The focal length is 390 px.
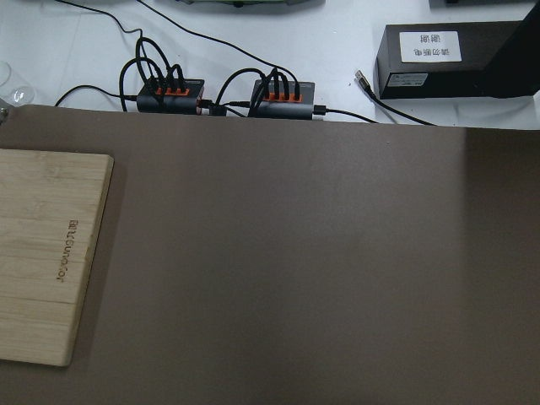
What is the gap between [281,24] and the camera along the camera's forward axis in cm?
65.3

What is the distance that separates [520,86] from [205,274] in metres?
0.490

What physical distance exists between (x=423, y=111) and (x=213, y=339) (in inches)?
17.29

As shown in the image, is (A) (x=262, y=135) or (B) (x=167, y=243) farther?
(A) (x=262, y=135)

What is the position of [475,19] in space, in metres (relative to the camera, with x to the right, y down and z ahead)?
(0.332, -0.295, 0.632)

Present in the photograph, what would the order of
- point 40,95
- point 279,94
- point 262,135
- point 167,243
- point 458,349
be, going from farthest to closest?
point 40,95 > point 279,94 > point 262,135 > point 167,243 > point 458,349

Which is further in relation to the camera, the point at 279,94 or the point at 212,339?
the point at 279,94

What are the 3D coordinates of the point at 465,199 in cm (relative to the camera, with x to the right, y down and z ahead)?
(22.0, -0.2, 44.2)

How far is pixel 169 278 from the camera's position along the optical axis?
0.438 m

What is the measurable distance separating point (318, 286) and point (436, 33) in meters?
0.394

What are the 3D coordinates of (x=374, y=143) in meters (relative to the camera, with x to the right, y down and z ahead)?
(0.124, -0.070, 0.469)

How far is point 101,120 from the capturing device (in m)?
0.503

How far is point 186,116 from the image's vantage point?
0.497 meters

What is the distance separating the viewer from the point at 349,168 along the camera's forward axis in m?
0.462

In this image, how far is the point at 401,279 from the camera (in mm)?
421

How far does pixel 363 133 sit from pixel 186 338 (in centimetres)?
31.0

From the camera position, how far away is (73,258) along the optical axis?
43.6cm

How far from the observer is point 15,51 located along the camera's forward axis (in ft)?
2.218

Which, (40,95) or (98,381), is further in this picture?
(40,95)

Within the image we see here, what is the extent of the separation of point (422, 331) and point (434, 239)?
99 millimetres

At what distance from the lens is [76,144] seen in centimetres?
49.5

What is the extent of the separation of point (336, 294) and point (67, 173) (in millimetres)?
344

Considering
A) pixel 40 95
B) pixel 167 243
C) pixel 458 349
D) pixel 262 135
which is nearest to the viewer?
pixel 458 349
